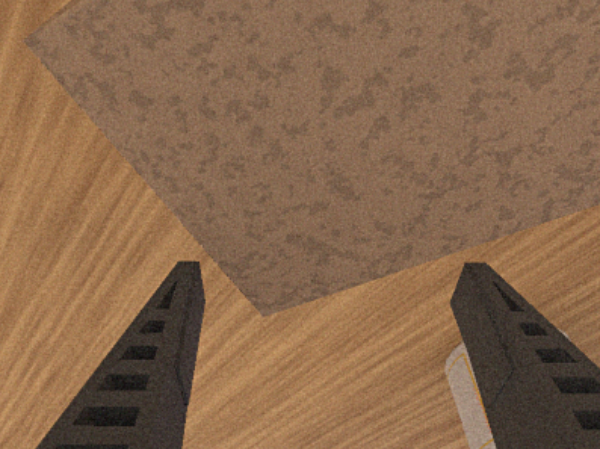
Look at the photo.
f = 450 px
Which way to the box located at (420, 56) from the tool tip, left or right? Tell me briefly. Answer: Right!
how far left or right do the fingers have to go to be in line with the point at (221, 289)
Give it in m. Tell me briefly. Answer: 0.05 m left or so.
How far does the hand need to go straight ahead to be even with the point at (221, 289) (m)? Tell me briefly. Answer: The point at (221, 289) is 0.07 m ahead.
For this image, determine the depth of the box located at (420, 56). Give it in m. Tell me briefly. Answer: Approximately 0.09 m.
